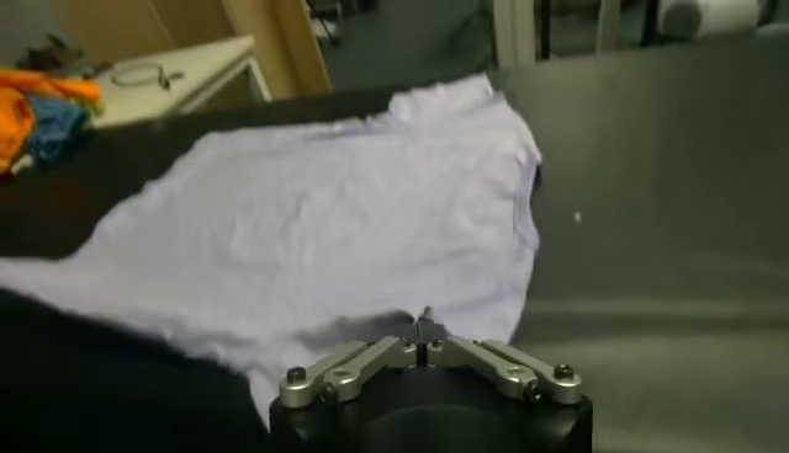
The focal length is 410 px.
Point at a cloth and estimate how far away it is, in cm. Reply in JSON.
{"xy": [313, 228], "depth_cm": 43.6}
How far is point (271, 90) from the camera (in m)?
2.27
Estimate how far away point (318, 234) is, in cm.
42.7
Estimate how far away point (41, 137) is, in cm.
83.6
